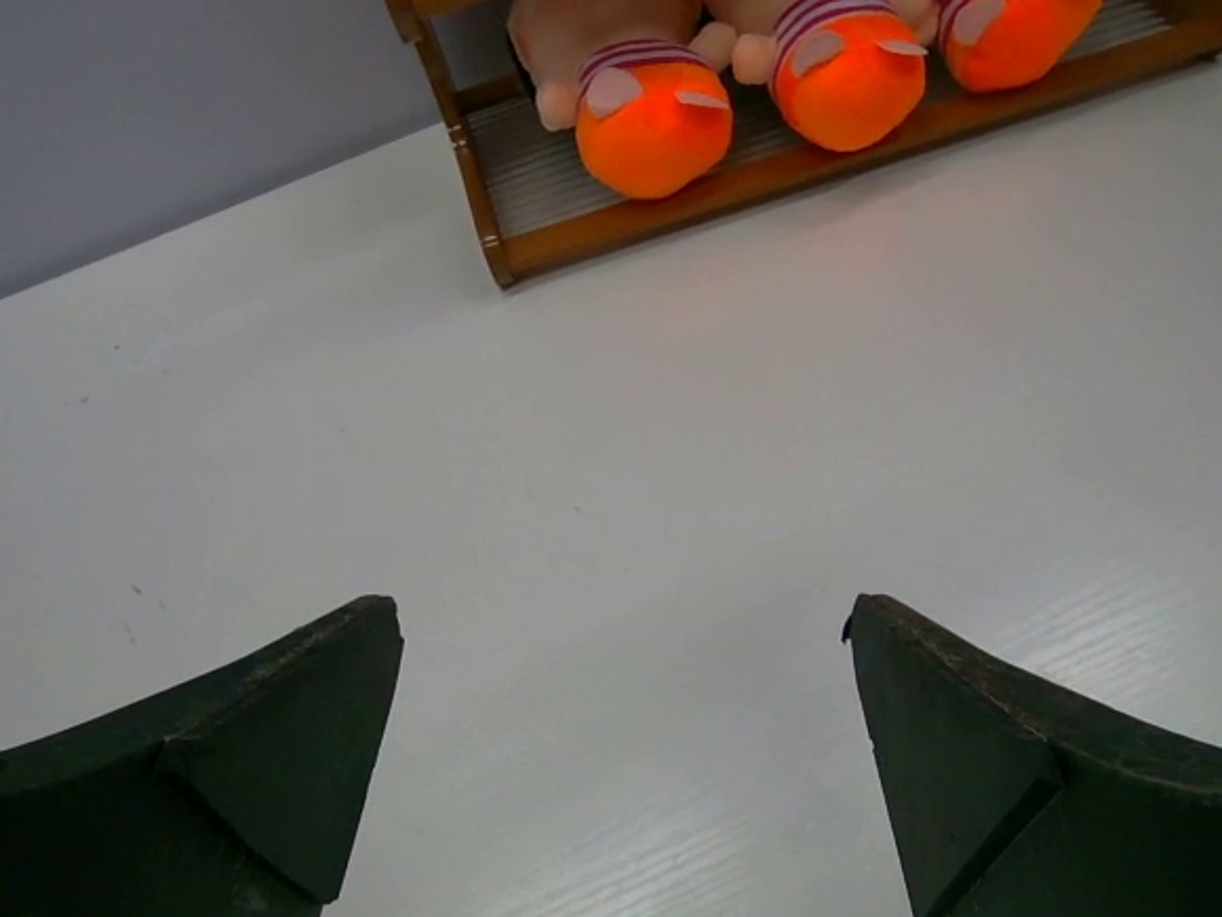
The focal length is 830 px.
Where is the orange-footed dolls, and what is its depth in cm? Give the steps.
Location: (656, 125)
Edge pixels: (536, 99), (725, 99)
Apparent size = 725 - 536 = 189 px
True size ≈ 10.9 cm
Distance = focal length · true size / apparent size = 830 · 10.9 / 189 = 47.9 cm
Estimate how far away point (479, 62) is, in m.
0.562
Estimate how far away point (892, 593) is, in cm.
38.2
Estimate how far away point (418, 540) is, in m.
0.431
